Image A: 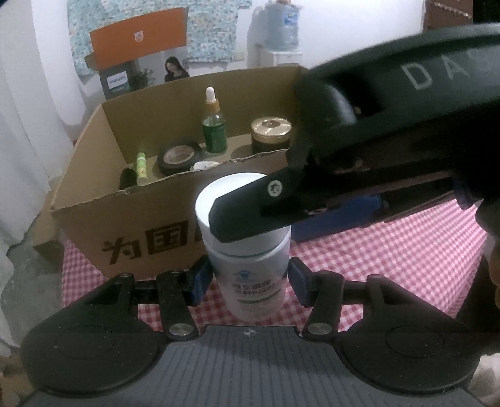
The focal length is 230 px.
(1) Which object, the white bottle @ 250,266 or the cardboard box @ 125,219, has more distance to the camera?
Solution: Comparing the white bottle @ 250,266 with the cardboard box @ 125,219, the object at greater depth is the cardboard box.
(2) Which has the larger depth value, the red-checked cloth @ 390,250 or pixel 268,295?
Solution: Of the red-checked cloth @ 390,250 and pixel 268,295, the one farther from the camera is the red-checked cloth @ 390,250.
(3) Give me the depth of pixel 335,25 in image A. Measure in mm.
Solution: The distance from the camera to pixel 335,25 in image A is 1550mm.
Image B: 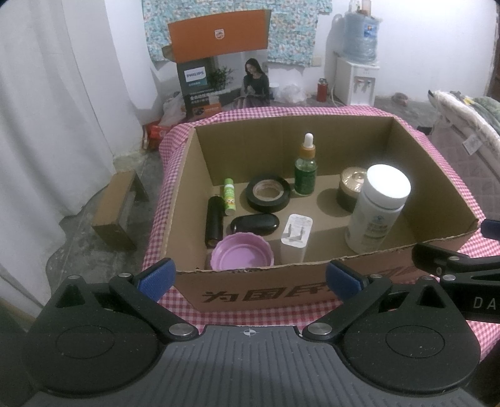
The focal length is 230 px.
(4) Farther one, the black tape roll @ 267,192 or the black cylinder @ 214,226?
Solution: Comparing the black tape roll @ 267,192 with the black cylinder @ 214,226, the object at greater depth is the black tape roll.
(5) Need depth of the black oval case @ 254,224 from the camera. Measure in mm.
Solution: Relative to the camera, the black oval case @ 254,224 sits at a depth of 303mm.
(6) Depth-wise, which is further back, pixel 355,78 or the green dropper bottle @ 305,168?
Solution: Out of pixel 355,78 and the green dropper bottle @ 305,168, the one further from the camera is pixel 355,78.
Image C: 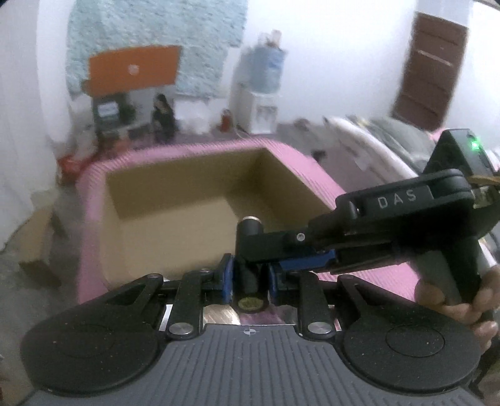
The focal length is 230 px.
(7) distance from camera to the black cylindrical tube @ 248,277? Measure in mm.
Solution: In camera coordinates, the black cylindrical tube @ 248,277 has a depth of 125mm.
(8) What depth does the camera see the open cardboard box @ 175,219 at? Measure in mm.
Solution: The open cardboard box @ 175,219 is at a depth of 422mm.
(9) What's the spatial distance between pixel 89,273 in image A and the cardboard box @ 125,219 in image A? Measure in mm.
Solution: The Euclidean distance from pixel 89,273 in image A to the cardboard box @ 125,219 in image A measures 128mm.
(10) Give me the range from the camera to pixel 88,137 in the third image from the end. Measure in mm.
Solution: The estimated depth of pixel 88,137 in the third image from the end from the camera is 205mm.
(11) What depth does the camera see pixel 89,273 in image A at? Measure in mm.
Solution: Pixel 89,273 in image A has a depth from the camera of 206mm.
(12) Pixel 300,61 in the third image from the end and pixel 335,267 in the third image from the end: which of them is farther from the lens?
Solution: Of pixel 300,61 in the third image from the end and pixel 335,267 in the third image from the end, the more remote from the camera is pixel 300,61 in the third image from the end.
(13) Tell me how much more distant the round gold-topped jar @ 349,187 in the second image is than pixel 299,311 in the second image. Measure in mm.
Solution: The distance from the camera to the round gold-topped jar @ 349,187 in the second image exceeds that to pixel 299,311 in the second image by 57mm.
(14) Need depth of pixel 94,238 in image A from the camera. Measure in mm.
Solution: In camera coordinates, pixel 94,238 in image A has a depth of 145mm.
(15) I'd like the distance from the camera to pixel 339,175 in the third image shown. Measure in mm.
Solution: The distance between the lens and pixel 339,175 in the third image shown is 907mm.
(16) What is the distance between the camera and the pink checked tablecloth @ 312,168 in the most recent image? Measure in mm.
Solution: The estimated depth of the pink checked tablecloth @ 312,168 in the most recent image from the camera is 627mm.
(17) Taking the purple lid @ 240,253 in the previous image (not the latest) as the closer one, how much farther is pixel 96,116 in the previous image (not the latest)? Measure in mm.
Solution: The extra depth of pixel 96,116 in the previous image (not the latest) over the purple lid @ 240,253 in the previous image (not the latest) is 839mm.
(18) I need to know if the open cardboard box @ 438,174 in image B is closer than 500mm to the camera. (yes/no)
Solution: Yes.
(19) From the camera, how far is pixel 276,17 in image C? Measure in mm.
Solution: Pixel 276,17 in image C lies at roughly 1476mm from the camera.
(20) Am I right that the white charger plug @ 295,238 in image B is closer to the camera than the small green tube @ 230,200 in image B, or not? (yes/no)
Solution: Yes.
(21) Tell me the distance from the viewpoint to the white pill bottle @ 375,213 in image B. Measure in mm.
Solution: The camera is separated from the white pill bottle @ 375,213 in image B by 213mm.
